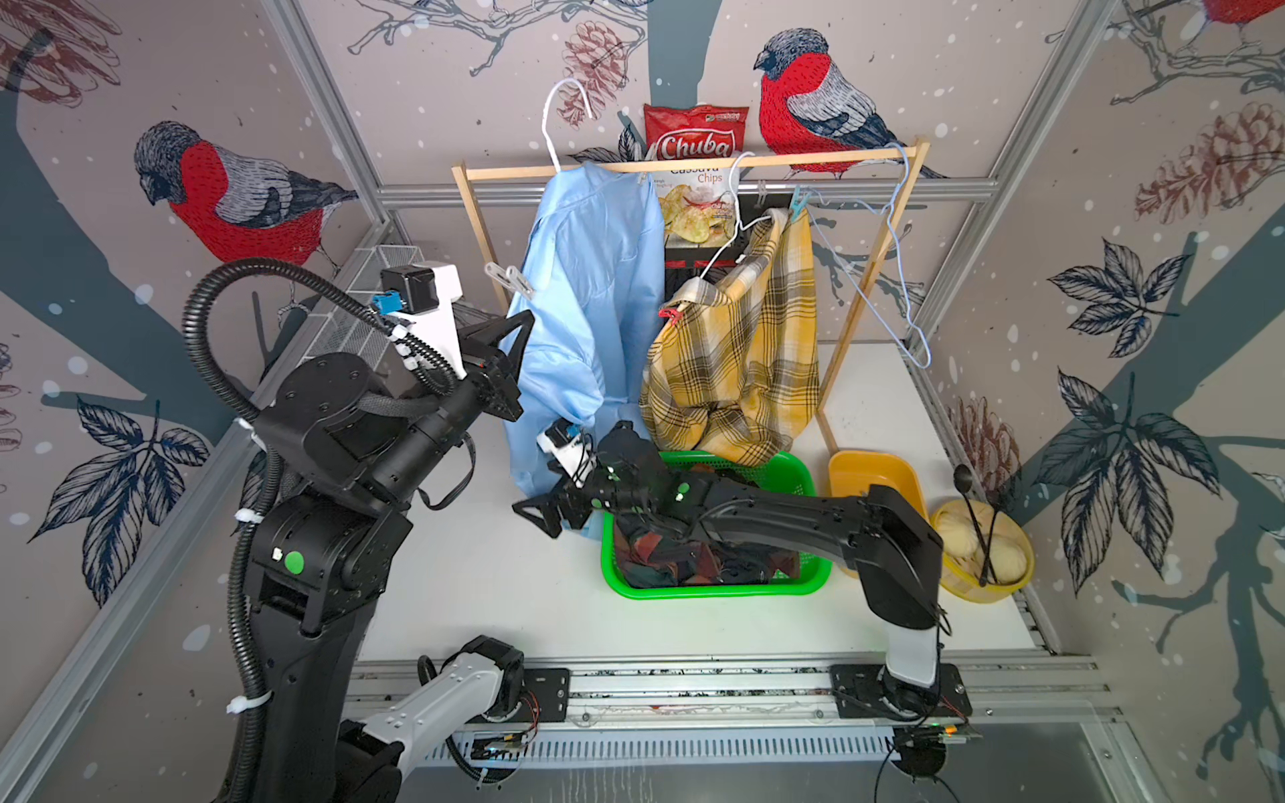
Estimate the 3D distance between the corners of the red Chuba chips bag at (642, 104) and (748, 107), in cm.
18.7
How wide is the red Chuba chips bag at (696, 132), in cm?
10.1
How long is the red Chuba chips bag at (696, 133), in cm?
18.4
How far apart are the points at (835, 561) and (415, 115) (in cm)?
96.4
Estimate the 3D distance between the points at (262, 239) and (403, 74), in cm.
35.2
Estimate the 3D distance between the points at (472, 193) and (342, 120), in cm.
40.5
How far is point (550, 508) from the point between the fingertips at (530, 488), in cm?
10.2
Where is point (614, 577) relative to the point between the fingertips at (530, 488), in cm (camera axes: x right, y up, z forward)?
12.1, -15.5, 5.8
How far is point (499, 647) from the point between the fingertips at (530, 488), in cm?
21.8
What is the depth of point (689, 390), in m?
0.907
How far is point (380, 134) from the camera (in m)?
0.876
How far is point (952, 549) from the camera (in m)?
0.853
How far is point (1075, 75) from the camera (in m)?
0.784
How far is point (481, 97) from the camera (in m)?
0.825
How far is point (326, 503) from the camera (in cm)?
35.5
